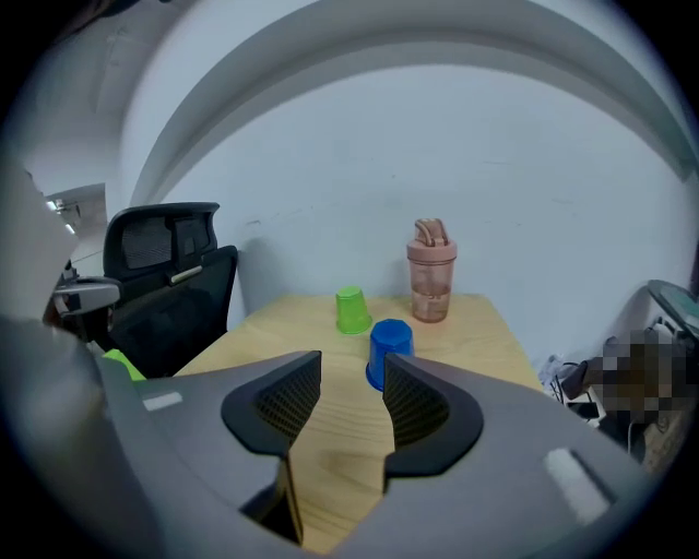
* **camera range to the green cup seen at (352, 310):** 29.1 cm
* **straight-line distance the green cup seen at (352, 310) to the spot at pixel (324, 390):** 13.8 cm
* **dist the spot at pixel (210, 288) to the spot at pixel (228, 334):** 25.7 cm
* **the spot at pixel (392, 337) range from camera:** 17.5 cm
